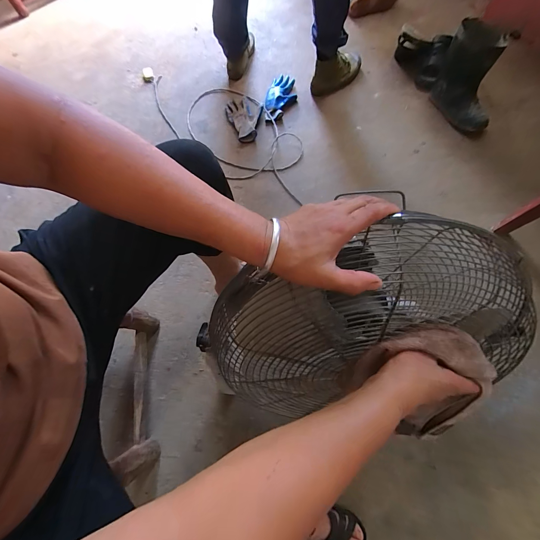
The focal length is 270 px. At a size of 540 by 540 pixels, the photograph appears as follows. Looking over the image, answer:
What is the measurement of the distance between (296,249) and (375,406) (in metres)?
0.169

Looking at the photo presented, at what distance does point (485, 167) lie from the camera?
93.8 centimetres

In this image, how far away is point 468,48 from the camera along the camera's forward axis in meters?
0.876

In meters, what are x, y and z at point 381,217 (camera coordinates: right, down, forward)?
(0.121, -0.057, 0.296)

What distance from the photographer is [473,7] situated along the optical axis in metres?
1.212

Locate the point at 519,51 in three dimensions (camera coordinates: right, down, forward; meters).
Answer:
(1.077, -0.945, 1.177)

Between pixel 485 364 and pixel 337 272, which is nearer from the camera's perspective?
pixel 337 272

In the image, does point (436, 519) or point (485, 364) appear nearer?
point (485, 364)

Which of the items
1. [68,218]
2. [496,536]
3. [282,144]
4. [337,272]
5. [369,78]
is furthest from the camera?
[369,78]

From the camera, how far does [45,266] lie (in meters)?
0.369

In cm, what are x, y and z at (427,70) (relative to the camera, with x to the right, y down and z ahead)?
(60.4, -76.6, 104.4)

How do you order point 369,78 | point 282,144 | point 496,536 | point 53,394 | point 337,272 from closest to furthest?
point 337,272 < point 53,394 < point 496,536 < point 282,144 < point 369,78

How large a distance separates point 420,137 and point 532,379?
828mm

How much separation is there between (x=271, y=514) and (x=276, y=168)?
0.932 m

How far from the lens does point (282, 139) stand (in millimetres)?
994

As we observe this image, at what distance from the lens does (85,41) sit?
121.2 centimetres

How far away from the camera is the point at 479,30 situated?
32.95 inches

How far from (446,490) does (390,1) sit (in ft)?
5.893

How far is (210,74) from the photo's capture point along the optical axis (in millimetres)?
1134

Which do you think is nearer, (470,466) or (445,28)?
(470,466)

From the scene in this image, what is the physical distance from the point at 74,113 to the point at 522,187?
1165mm

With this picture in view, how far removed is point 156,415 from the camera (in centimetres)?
71.8

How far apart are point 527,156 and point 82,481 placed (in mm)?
1405
